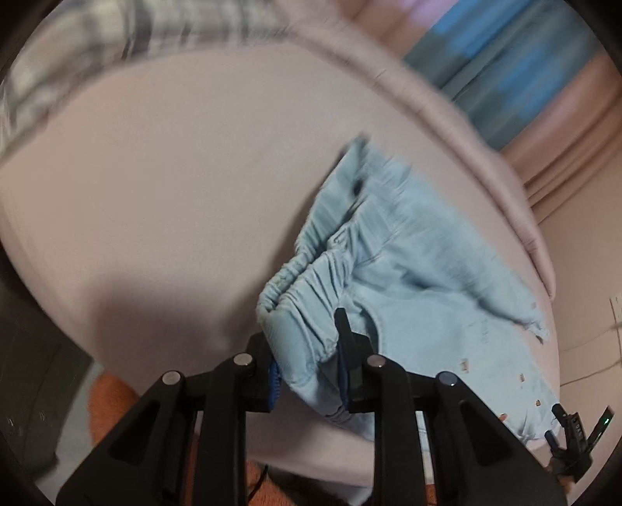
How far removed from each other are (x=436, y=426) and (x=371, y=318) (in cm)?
9.2

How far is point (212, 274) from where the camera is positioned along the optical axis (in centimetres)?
12.0

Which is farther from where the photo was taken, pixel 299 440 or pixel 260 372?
pixel 299 440

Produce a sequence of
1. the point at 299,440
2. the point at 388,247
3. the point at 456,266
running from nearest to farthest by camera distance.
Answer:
the point at 299,440 → the point at 388,247 → the point at 456,266

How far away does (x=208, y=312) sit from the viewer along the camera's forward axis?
0.363ft

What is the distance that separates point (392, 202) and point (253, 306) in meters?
0.148

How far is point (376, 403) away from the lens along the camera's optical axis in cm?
6.2

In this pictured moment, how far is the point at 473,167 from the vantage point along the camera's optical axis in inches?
21.96

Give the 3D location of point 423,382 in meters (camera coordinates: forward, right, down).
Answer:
(0.067, 0.038, 0.044)

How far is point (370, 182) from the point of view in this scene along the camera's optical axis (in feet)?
0.640

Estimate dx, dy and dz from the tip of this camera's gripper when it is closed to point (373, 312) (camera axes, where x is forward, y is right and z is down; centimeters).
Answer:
(1.2, 3.8, 0.1)

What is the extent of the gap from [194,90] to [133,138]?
0.098 m

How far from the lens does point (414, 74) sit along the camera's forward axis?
2.714ft

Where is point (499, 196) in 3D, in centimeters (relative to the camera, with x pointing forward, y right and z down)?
(57.6, 59.7, -18.5)

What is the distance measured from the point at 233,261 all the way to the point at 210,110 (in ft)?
0.499

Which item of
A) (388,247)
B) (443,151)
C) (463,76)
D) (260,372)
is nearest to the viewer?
(260,372)

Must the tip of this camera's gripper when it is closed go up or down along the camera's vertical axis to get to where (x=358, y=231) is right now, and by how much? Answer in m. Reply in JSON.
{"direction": "up", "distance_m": 0.050}

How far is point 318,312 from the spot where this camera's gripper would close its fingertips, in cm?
3.0

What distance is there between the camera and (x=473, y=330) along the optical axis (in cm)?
20.1

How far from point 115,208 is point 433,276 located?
0.242 metres

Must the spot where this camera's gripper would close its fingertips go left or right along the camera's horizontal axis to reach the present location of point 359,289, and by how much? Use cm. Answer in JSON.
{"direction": "right", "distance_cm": 3.0}

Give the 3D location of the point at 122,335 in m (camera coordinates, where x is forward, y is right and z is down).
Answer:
(0.083, -0.090, 0.038)

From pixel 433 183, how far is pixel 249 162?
29.6 cm

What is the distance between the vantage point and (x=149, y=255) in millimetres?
106

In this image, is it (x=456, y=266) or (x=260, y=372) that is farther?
(x=456, y=266)

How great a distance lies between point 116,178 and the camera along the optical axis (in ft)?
0.361

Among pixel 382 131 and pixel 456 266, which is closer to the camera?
pixel 456 266
